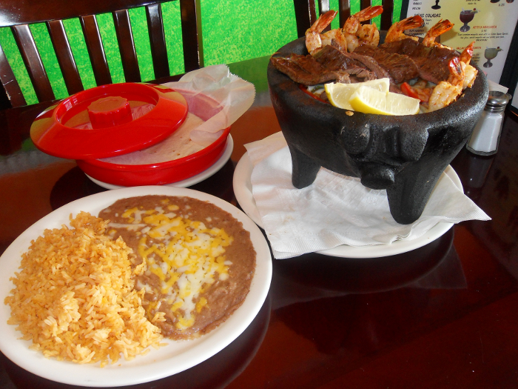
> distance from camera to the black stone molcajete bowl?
approx. 21.2 inches
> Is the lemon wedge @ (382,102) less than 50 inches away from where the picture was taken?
yes
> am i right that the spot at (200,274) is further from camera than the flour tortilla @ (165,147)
no
